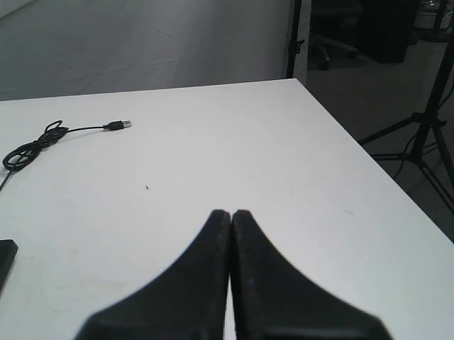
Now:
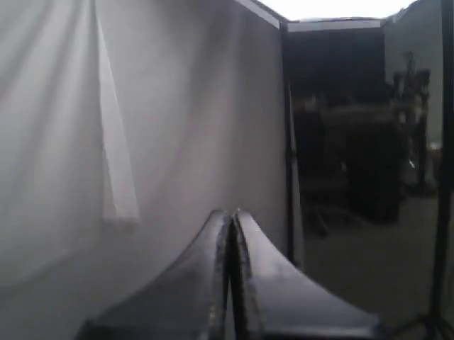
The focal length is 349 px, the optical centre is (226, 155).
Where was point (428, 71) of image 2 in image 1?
out of view
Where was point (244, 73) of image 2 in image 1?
out of view
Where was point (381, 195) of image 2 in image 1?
[393, 30]
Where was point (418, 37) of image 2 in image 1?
out of view
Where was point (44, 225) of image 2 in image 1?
out of view
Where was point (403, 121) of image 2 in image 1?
out of view
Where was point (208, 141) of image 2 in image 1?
out of view
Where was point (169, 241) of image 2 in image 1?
out of view
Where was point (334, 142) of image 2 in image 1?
out of view
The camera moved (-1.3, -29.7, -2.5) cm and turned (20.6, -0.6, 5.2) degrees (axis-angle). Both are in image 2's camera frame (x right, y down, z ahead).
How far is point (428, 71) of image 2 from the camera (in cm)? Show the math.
In image 1: out of view, so can't triangulate
Depth ≈ 222.1 cm
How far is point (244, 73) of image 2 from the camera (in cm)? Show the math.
In image 1: out of view, so can't triangulate
Depth ≈ 115.0 cm
